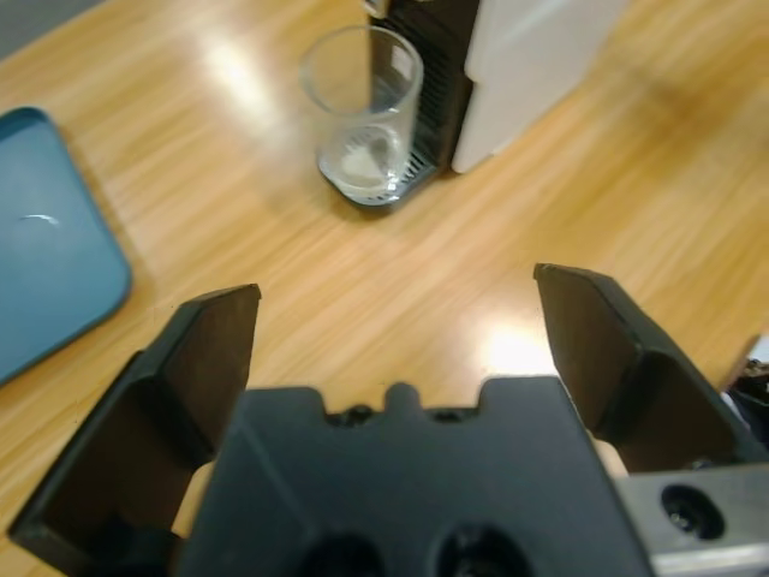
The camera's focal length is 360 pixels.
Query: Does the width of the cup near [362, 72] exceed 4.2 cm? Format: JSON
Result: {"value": true}
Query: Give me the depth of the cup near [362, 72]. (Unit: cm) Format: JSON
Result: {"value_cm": 24.6}
